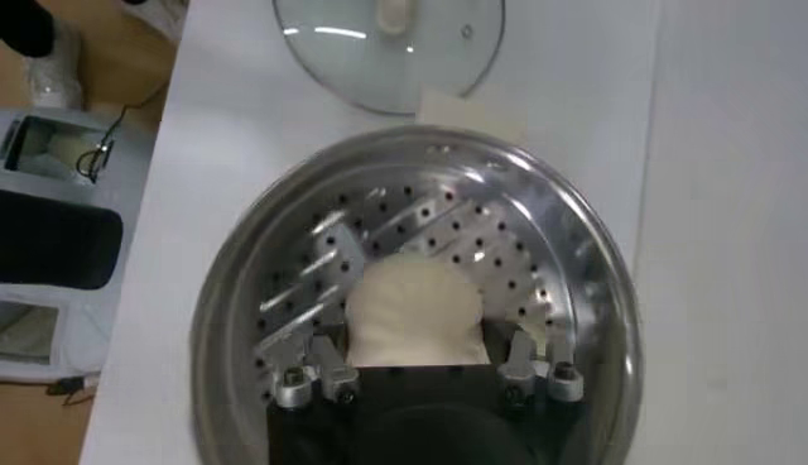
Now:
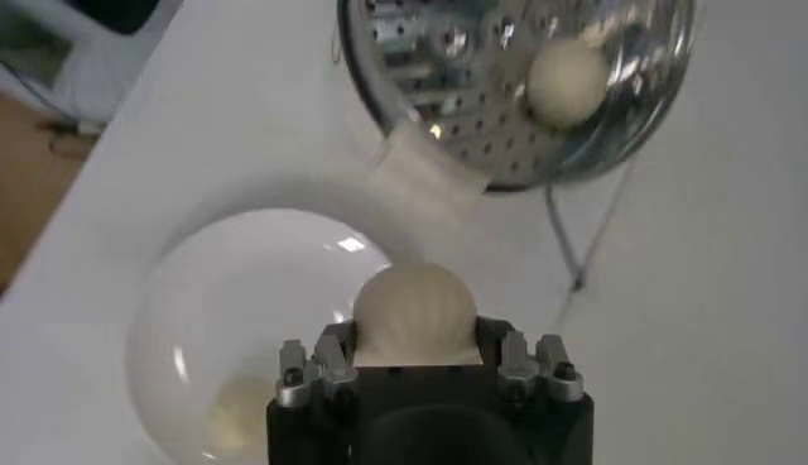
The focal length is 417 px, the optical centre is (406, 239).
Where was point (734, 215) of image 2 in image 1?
[769, 308]
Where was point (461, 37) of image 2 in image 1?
hidden
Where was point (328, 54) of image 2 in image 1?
hidden
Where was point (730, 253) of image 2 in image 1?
[781, 352]
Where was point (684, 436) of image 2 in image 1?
out of view
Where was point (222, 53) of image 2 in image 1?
[153, 399]
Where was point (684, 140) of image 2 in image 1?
[679, 253]
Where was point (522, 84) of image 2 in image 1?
hidden
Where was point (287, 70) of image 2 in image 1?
hidden
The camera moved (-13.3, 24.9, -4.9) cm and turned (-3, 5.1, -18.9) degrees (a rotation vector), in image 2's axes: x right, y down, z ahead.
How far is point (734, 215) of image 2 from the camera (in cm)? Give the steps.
Same point in image 1: (769, 308)
Lens distortion: small
With the camera's turn undone = (769, 308) rotated by (3, -5.1, 18.9) degrees = (670, 381)
Shift in y = 381 - 215 = 166 px
Pixels from centre = 381 - 239 = 142 px
Depth = (focal length * move down - pixels from centre * move ahead) / shift = (417 * 24.9 - 142 * (-4.9)) / 166 = (10383.3 - (-695.8)) / 166 = 11079.1 / 166 = 66.7 cm
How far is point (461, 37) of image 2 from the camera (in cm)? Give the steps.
Same point in image 1: hidden, so can't triangulate
Depth ≈ 37.2 cm
